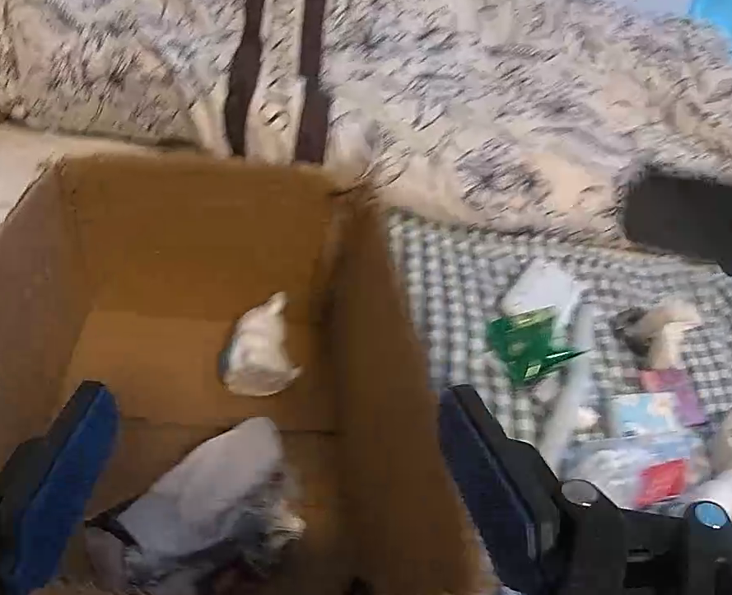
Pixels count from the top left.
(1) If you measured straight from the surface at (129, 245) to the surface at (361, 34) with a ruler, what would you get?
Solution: I get 51.4 centimetres.
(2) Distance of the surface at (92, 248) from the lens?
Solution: It's roughly 33.5 centimetres from the lens.
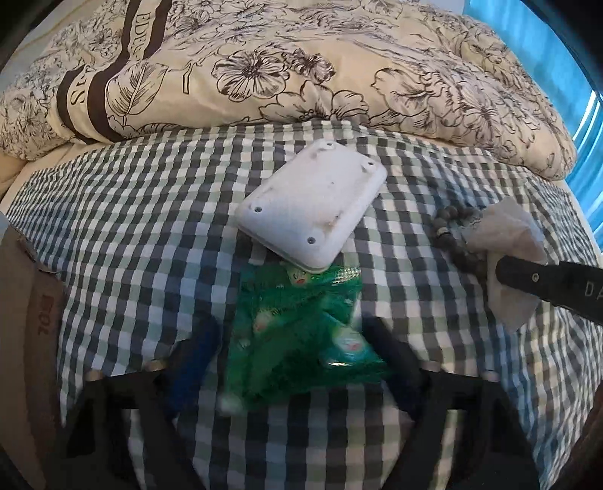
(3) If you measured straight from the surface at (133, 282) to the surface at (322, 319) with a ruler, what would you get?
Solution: I get 11.6 centimetres.
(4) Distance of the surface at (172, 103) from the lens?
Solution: It's roughly 16.7 centimetres from the lens.
